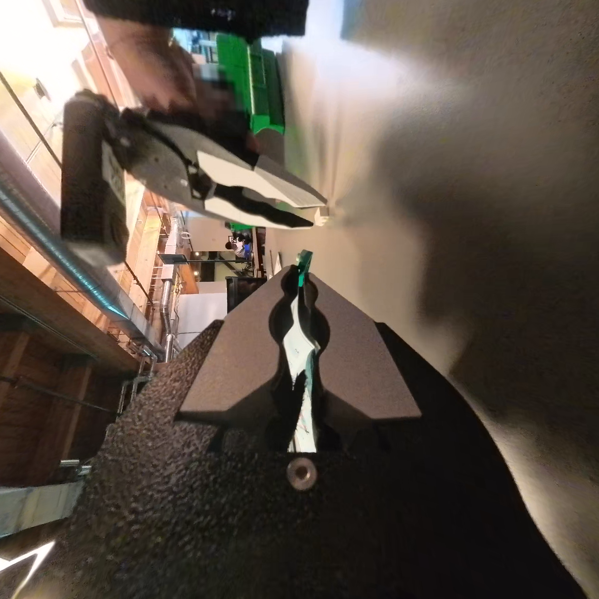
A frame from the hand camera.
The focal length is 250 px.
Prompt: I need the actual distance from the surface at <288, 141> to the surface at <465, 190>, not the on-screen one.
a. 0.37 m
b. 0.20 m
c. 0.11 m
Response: a.

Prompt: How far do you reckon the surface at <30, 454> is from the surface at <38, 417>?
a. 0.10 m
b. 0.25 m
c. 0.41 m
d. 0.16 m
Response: c.

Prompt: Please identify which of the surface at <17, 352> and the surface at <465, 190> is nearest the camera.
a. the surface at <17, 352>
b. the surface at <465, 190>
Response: b.

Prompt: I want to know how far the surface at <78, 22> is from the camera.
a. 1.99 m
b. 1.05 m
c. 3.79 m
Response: c.

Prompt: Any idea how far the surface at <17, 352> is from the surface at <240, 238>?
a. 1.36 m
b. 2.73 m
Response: b.

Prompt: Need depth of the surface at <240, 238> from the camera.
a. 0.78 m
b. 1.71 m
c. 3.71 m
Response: c.

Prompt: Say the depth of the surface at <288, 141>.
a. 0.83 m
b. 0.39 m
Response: b.

